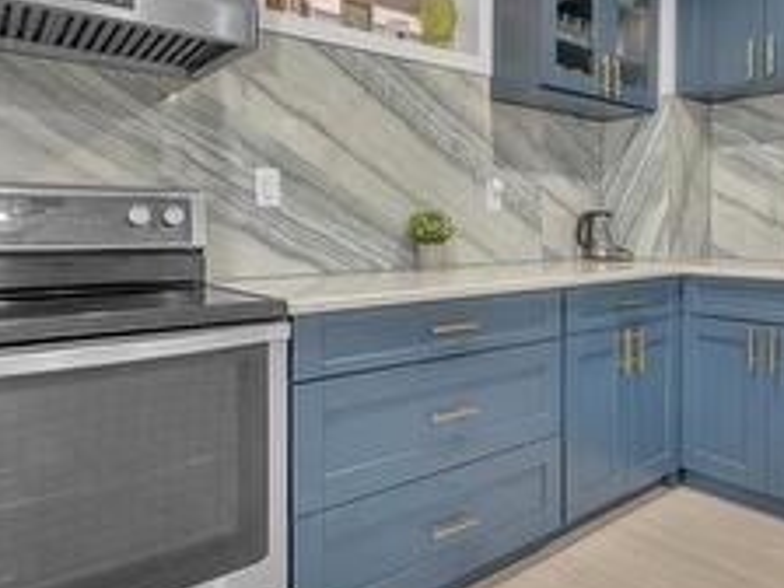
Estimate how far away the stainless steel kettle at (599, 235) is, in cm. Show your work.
Endpoints: (578, 252), (631, 252)
Actual span ≈ 24.9 cm
Span in the image = 631 - 578 = 53 px
Focal length ≈ 670 px
Depth = focal length × actual span / span in the image = 670 × 24.9 / 53 = 314.8 cm
